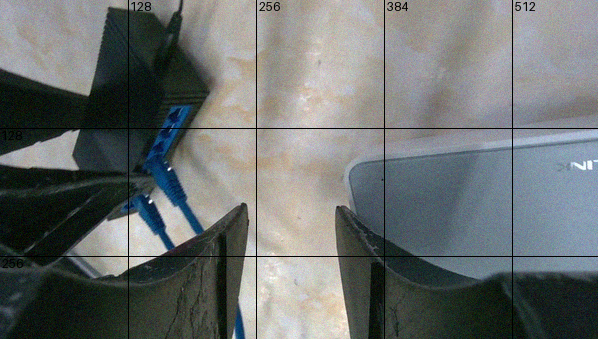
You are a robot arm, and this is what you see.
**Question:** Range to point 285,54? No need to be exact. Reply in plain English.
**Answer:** 6 inches.

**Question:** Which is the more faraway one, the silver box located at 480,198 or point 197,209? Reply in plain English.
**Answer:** Point 197,209 sits farther back.

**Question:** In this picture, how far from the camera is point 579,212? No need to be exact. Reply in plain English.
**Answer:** Estimated at 4 inches.

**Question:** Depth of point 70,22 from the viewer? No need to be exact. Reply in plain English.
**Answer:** It's roughly 9 inches from the lens.

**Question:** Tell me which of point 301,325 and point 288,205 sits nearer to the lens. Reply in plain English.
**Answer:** It's point 288,205.

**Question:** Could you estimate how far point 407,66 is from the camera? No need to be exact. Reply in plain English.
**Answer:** Looks like 5 inches.

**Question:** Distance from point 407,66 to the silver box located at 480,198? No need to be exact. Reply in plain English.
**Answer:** That's roughly 2 inches.

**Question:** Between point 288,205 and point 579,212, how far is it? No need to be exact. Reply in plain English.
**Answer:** Roughly 5 inches in a straight line.

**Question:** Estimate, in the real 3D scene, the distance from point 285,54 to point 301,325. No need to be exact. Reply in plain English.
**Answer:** Looks like 7 inches.

